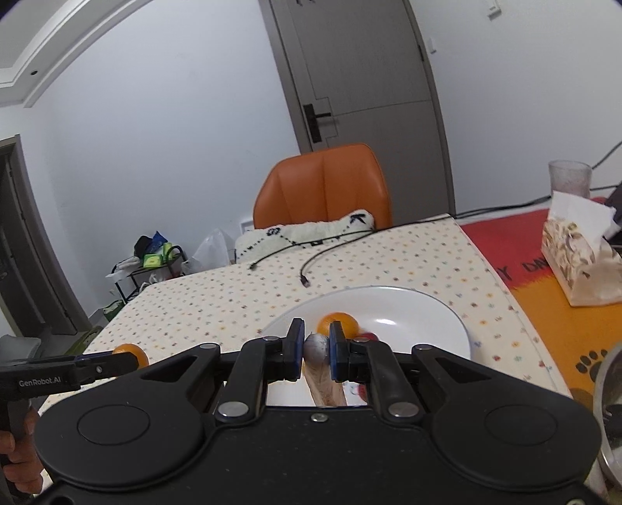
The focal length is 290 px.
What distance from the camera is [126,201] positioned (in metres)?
1.828

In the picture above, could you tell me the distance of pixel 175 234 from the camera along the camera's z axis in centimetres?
192.6

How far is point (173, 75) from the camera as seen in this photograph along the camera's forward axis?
1452mm

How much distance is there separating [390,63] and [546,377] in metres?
1.755

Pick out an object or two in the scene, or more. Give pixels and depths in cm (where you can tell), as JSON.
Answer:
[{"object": "glass", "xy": [570, 179]}, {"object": "tissue box", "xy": [579, 260]}, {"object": "white plate", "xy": [428, 315], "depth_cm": 26.8}]

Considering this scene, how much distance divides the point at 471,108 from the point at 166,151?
184.1cm

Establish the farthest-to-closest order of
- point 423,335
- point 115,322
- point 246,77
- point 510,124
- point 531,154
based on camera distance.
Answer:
point 246,77, point 510,124, point 531,154, point 115,322, point 423,335

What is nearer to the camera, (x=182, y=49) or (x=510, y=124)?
(x=510, y=124)

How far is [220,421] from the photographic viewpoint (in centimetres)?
5.1

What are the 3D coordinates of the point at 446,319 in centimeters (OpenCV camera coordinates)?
(11.7, 5.8, 24.9)

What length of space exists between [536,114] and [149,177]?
220.5cm

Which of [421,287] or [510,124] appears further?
[510,124]

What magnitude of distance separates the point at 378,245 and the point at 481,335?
0.940 ft

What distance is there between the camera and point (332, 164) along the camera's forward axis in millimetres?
910

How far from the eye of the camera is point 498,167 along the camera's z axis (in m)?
1.045

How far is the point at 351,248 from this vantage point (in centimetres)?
53.6

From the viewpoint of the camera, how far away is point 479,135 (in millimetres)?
1126

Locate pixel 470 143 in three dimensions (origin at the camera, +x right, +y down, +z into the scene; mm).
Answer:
(759, -571, 1247)
